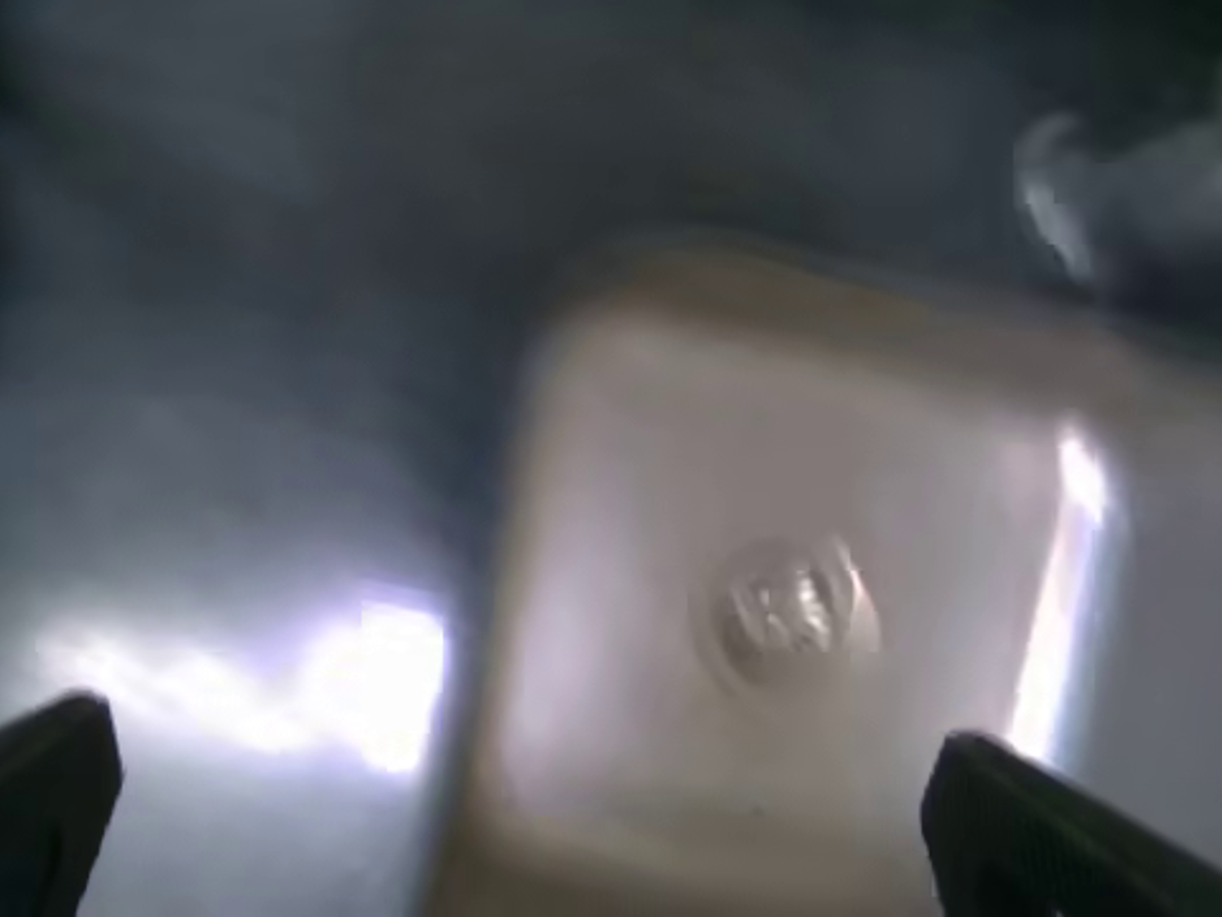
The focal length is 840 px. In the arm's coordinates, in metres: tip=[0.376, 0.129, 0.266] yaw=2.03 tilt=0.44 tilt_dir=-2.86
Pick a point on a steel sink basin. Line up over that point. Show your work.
Steel sink basin: pixel (907, 518)
Going straight down, the gripper lands at: (477, 512)
Offset right in the image ≈ 0.191 m
Offset up in the image ≈ 0.000 m
Image right, in the arm's axes = (cos(yaw), sin(yaw)) = (cos(2.03), sin(2.03)) = (-0.443, 0.896)
Image up, in the arm's axes = (-sin(yaw), cos(yaw)) = (-0.896, -0.443)
Move = offset right · image right + offset up · image up = 0.191 · (-0.443, 0.896) + 0.000 · (-0.896, -0.443) = (-0.085, 0.171) m
New position = tip + move = (0.376, 0.129) + (-0.085, 0.171) = (0.291, 0.300) m
Length of the move = √((-0.085)² + 0.171²) = 0.191 m
Lined up before the move (within 0.02 m)? 0.191 ≥ 0.02, so no
